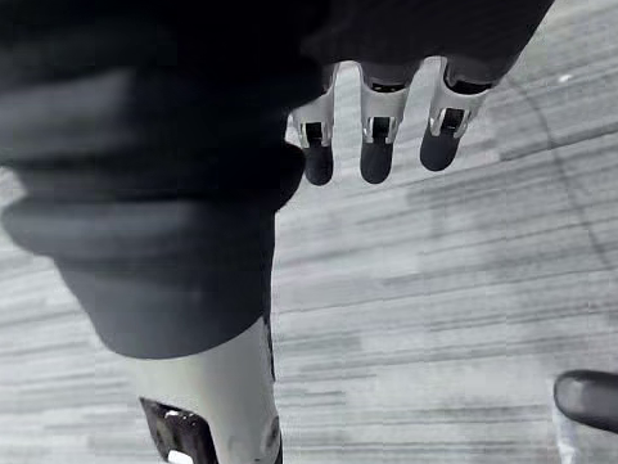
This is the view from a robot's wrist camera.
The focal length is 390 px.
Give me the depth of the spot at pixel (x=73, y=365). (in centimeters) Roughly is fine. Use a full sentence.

The spot at pixel (x=73, y=365) is at a depth of 95 cm.

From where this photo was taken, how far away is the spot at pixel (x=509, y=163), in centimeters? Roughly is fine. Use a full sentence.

In this image, the depth of the spot at pixel (x=509, y=163) is roughly 60 cm.

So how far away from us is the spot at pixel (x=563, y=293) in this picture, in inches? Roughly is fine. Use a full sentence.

Looking through the camera, the spot at pixel (x=563, y=293) is about 20 in away.

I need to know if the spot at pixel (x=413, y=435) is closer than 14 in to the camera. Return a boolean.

false

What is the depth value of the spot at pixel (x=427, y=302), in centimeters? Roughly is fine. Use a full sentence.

Measured from the camera, the spot at pixel (x=427, y=302) is 60 cm away.

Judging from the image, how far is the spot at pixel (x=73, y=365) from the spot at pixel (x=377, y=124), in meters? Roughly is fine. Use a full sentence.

The spot at pixel (x=377, y=124) lies at a distance from the spot at pixel (x=73, y=365) of about 1.05 m.

